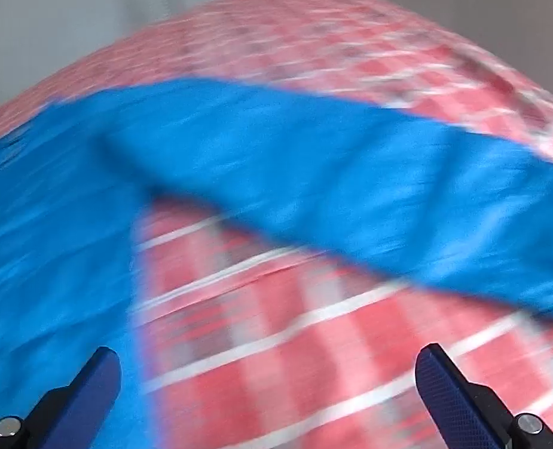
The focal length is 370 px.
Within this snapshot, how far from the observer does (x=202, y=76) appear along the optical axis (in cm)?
40.9

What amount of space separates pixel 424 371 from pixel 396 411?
5.8 centimetres

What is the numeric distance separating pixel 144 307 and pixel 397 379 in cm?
14.9

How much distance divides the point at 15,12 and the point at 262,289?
1306 mm

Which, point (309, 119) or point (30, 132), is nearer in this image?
point (309, 119)

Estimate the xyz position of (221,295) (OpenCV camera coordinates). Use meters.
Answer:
(-0.031, 0.040, 0.203)

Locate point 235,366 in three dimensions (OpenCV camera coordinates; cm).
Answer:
(-2.1, 7.1, 17.3)

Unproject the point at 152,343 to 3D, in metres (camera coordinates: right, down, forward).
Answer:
(-0.070, 0.067, 0.191)

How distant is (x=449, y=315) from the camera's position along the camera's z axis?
0.168 meters

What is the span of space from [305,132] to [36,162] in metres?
0.301

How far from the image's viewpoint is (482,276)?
0.173 m

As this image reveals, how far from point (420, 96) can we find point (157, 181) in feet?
0.758

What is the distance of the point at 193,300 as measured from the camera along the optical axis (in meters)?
0.204

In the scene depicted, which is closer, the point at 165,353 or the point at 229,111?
the point at 165,353

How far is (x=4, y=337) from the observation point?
6.83 inches

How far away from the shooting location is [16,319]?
0.602ft

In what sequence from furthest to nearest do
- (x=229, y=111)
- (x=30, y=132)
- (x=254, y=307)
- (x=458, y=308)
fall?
(x=30, y=132) → (x=229, y=111) → (x=254, y=307) → (x=458, y=308)

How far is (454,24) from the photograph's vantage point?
117.1cm

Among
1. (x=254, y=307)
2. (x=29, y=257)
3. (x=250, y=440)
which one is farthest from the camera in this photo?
(x=29, y=257)

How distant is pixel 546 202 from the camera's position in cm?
17.3

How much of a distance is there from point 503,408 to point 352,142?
8.10 inches

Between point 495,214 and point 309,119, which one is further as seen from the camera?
point 309,119

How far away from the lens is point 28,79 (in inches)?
40.26
